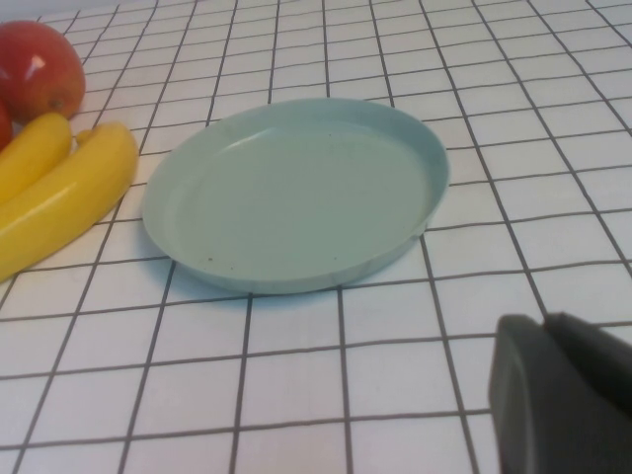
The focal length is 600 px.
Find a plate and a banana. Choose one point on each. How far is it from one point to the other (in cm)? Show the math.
Plate: pixel (294, 197), depth: about 39.6 cm
Banana: pixel (53, 211), depth: about 37.1 cm
Difference in the image plane: about 14.7 cm
Depth difference = 39.6 - 37.1 = 2.5 cm
Straight-line distance = sqrt(difference in the image plane^2 + depth difference^2) = sqrt(14.7^2 + 2.5^2) = 14.9 cm
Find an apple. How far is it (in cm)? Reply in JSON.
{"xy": [42, 79], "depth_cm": 46.6}
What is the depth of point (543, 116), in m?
0.439
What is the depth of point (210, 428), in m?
0.277
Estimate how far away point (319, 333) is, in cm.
31.2
